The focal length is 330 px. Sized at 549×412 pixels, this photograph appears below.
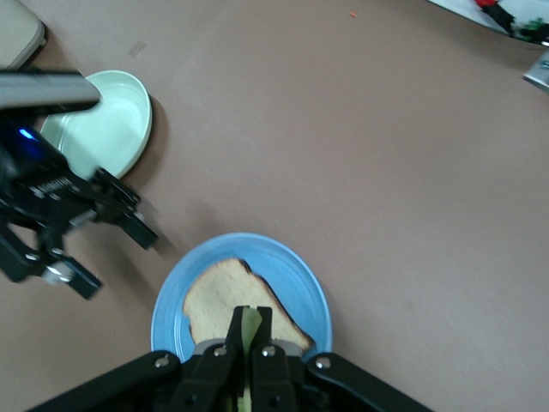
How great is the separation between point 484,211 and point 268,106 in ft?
0.914

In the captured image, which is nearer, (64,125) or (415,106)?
(415,106)

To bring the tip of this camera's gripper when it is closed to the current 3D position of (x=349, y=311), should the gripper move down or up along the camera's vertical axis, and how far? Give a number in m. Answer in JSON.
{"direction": "down", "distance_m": 0.046}

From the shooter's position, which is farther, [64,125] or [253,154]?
[64,125]

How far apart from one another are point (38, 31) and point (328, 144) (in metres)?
0.577

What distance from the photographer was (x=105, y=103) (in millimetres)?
503

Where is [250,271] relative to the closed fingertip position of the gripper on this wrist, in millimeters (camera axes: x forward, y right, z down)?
(196, -18, 10)

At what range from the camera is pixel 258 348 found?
0.120 meters

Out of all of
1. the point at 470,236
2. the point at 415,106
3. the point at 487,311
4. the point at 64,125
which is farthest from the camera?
the point at 64,125

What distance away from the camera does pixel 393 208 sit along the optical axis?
1.163ft

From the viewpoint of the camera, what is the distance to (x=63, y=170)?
0.983ft

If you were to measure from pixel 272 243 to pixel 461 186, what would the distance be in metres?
0.205

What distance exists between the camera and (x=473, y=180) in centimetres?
34.1

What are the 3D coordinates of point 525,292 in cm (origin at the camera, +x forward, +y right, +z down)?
(30.2, 22.8, 7.8)

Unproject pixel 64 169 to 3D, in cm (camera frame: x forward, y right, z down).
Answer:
(30.1, -19.4, -3.5)

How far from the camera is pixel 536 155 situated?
33.1cm

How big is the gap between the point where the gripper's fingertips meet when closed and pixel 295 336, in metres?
0.179

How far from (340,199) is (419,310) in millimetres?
139

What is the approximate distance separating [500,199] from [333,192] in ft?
0.548

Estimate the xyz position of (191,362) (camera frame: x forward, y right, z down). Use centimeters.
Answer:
(12.0, -3.1, 5.6)

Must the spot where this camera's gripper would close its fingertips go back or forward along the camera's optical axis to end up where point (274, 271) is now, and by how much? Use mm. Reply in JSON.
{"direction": "forward", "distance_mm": 194}

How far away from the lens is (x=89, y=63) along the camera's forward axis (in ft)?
1.819

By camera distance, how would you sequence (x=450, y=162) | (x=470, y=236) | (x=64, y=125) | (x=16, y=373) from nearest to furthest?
(x=470, y=236), (x=450, y=162), (x=16, y=373), (x=64, y=125)

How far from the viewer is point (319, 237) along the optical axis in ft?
1.205

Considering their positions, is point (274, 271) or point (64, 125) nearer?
point (274, 271)

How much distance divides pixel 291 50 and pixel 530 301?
15.61 inches

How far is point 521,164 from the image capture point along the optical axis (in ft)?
1.090
